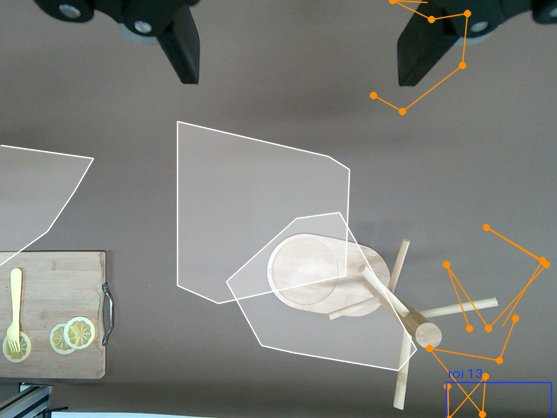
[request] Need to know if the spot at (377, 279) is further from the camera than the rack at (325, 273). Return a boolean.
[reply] False
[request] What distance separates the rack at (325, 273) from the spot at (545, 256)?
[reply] 380 mm
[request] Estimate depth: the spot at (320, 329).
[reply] 608 mm
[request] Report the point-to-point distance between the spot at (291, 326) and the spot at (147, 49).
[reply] 605 mm
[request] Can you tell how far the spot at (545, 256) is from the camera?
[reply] 581 mm
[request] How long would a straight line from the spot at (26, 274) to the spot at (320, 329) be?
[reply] 577 mm
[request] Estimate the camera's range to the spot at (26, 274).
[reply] 654 mm
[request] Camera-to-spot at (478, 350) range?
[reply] 582 mm
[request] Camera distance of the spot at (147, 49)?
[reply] 668 mm
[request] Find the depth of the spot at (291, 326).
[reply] 613 mm
